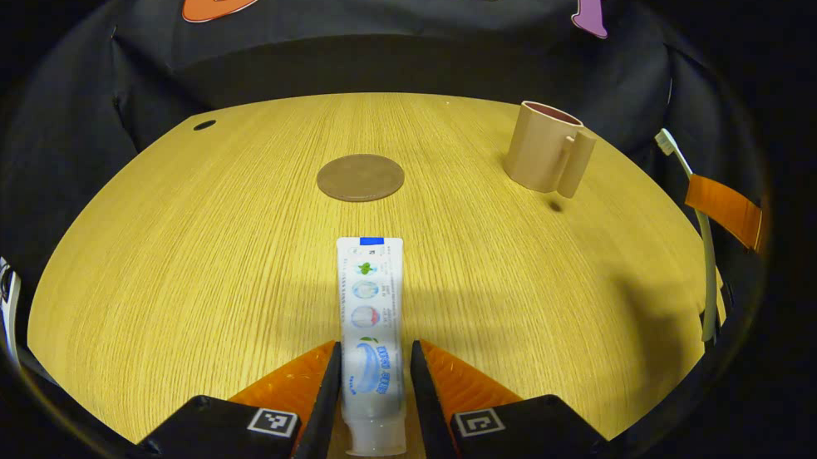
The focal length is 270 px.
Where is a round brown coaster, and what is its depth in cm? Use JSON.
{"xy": [360, 177], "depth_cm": 26.4}
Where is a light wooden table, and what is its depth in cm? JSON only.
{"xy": [201, 268], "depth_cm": 18.2}
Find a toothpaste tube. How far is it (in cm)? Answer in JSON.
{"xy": [369, 326], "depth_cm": 13.1}
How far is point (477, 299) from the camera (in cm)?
17.0
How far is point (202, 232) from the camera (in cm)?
20.9
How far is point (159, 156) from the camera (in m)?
0.335
